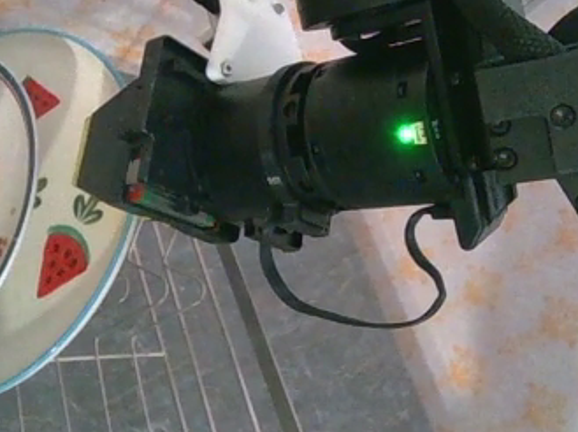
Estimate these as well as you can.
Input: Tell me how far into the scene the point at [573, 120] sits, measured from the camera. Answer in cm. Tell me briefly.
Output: Around 18.3 cm.
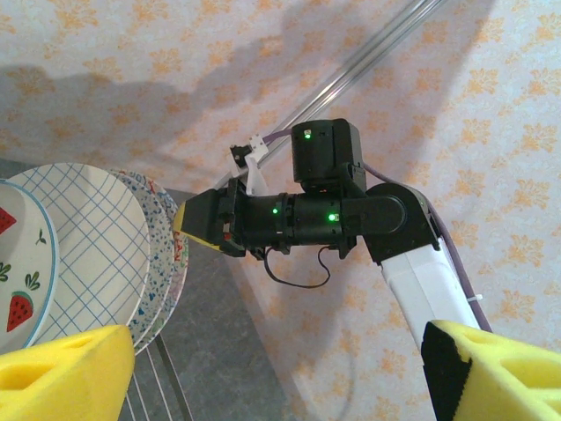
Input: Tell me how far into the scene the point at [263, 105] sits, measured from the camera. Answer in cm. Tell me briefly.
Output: Around 74.6 cm.
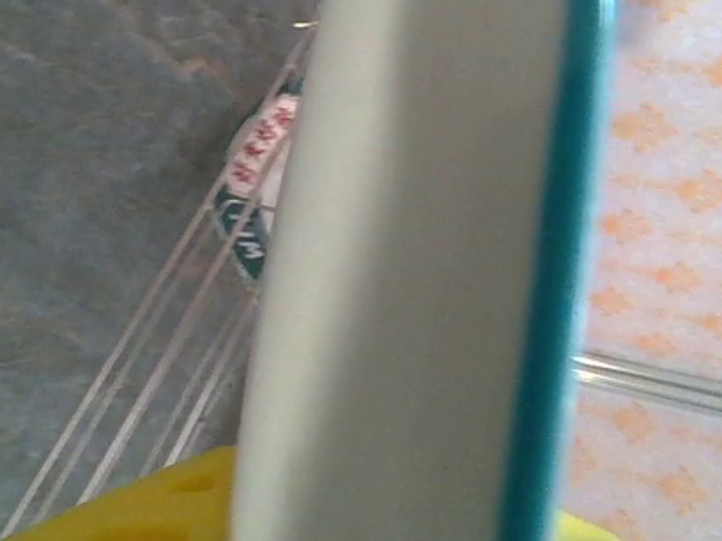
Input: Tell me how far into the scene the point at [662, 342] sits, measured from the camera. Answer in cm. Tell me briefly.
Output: Around 89.7 cm.
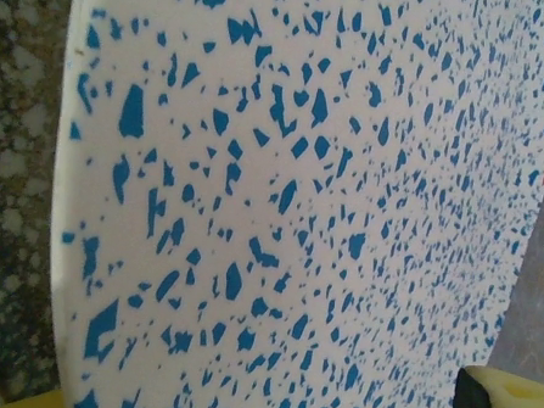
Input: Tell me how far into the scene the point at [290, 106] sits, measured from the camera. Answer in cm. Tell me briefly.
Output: Around 9.5 cm.
